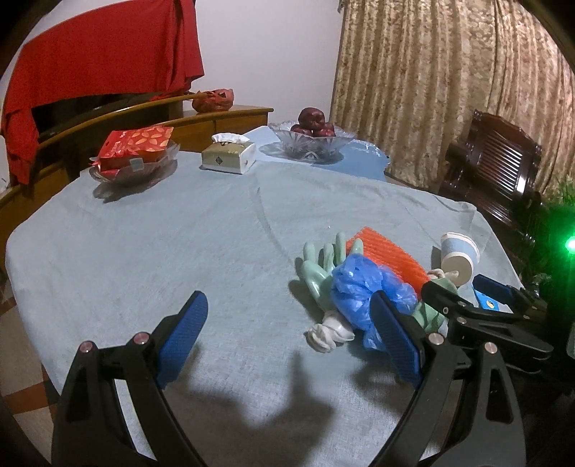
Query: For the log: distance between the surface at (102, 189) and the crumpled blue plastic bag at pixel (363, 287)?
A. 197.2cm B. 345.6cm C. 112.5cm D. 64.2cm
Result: D. 64.2cm
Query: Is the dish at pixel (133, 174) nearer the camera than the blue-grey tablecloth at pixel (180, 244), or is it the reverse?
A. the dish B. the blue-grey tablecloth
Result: B. the blue-grey tablecloth
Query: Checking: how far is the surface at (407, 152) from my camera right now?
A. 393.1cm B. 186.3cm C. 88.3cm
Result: B. 186.3cm
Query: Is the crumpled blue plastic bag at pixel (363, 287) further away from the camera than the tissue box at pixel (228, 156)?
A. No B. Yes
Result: A. No
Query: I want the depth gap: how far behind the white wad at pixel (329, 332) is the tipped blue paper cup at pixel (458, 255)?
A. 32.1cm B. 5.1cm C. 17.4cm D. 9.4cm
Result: B. 5.1cm
